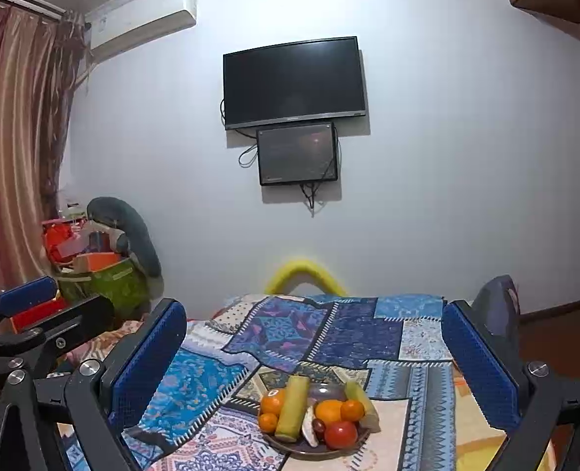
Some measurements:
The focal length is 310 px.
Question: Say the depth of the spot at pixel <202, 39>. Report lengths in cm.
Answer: 149.4 centimetres

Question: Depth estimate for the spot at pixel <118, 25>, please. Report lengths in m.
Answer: 1.431 metres

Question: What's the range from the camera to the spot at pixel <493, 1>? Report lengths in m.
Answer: 1.115 metres

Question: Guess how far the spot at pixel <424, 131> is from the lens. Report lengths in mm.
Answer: 1373 millimetres

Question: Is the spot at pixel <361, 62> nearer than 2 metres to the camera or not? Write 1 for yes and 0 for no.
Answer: 1

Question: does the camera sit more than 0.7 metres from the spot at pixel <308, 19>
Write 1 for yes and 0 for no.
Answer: 1

